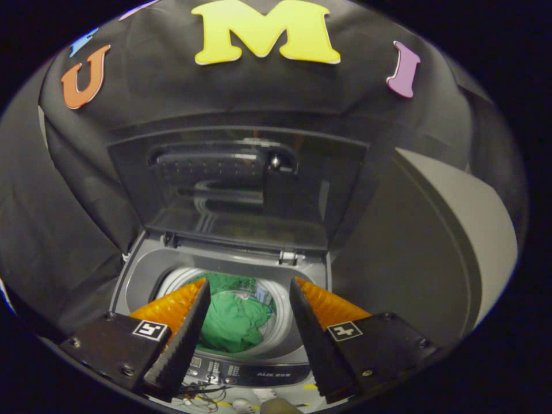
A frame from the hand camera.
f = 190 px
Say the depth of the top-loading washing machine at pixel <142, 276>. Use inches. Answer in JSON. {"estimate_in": 9.9}
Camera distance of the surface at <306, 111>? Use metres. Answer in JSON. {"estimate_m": 0.432}
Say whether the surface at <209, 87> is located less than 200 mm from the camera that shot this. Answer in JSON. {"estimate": false}
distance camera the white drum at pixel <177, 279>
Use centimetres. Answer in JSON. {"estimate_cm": 29.6}
